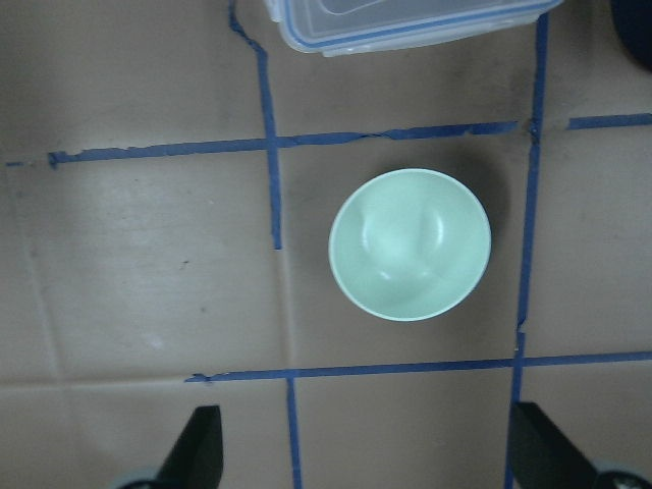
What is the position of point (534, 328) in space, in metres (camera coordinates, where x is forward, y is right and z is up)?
(0.478, 0.205, -0.089)

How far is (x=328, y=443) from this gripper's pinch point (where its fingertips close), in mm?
399

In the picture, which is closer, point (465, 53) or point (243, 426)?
point (465, 53)

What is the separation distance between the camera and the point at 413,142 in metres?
0.427

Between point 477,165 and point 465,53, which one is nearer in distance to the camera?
point 465,53

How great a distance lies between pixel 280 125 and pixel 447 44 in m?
0.160

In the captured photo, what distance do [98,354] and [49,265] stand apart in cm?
10.5

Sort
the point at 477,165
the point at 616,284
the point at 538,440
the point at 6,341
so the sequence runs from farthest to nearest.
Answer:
the point at 6,341 > the point at 616,284 > the point at 477,165 > the point at 538,440

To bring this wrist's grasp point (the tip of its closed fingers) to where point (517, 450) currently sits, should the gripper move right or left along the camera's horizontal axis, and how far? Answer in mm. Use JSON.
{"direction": "right", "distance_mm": 44}

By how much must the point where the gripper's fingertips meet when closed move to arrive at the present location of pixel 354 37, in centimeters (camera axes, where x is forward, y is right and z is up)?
(17.1, 0.4, 20.3)

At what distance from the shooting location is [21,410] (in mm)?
516

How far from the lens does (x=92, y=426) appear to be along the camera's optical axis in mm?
521

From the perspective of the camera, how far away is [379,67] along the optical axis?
40.8 centimetres

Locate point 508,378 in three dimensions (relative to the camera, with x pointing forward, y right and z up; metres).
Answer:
(0.495, 0.186, -0.144)

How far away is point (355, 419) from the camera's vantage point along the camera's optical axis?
1.682 ft

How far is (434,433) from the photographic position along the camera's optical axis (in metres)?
0.516

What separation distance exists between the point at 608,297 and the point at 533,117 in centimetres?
19.8

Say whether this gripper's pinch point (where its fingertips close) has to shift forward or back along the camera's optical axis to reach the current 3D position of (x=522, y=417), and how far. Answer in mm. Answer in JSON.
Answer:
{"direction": "back", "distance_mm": 23}

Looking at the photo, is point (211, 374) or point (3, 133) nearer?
point (3, 133)

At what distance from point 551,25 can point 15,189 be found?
1.655 ft

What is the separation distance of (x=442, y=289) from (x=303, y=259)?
0.446 ft

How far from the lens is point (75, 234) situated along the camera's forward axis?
1.495 ft

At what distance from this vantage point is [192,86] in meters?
0.415

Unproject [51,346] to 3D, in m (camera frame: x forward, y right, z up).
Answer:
(0.493, -0.295, -0.111)

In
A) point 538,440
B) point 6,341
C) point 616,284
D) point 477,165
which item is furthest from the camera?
point 6,341

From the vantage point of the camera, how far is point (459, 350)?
487mm

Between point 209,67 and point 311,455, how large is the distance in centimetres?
41.8
